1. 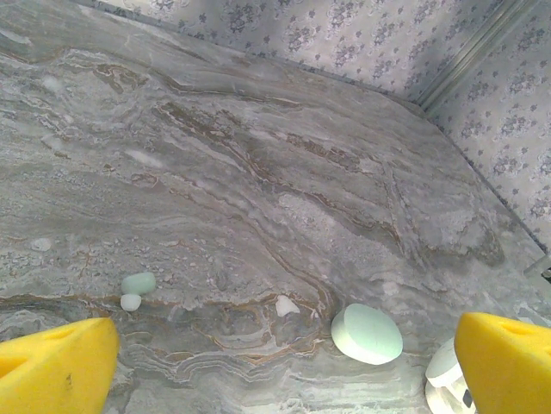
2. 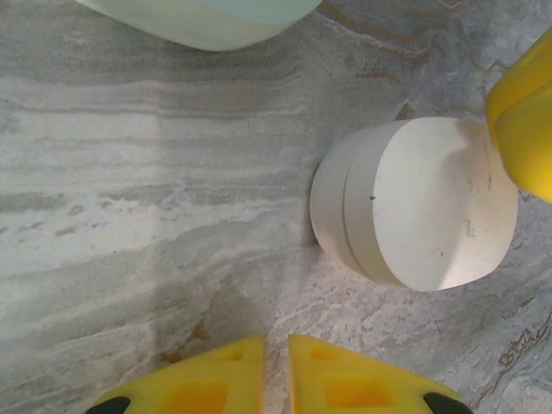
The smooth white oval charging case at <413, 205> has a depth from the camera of 0.082 m.
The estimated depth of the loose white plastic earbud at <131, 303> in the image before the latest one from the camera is 0.213 m.
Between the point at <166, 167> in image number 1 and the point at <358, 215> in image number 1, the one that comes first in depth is the point at <166, 167> in image number 1.
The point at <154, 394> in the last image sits 0.064 m from the camera.
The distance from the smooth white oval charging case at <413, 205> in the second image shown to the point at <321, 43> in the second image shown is 0.048 m.
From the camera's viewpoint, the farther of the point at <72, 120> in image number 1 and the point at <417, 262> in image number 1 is the point at <417, 262> in image number 1.
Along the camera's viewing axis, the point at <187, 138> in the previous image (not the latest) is 0.348 m out.
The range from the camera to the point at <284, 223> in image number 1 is 0.336 m.
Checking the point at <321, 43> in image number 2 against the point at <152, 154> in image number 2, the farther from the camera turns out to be the point at <321, 43> in image number 2.
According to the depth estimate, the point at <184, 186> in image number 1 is 0.305 m from the camera.
